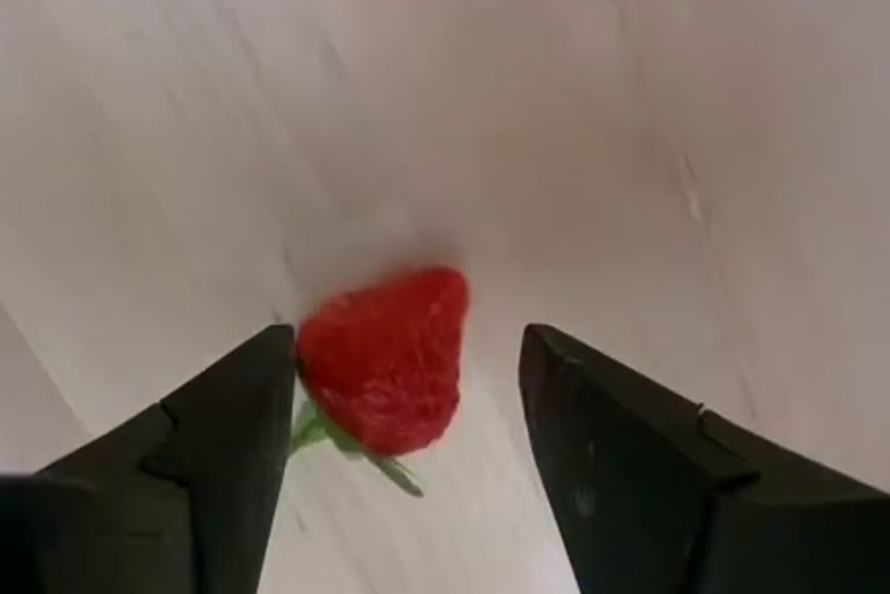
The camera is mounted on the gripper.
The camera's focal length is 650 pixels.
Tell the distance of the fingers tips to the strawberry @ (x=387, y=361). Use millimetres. It measures 8 mm.
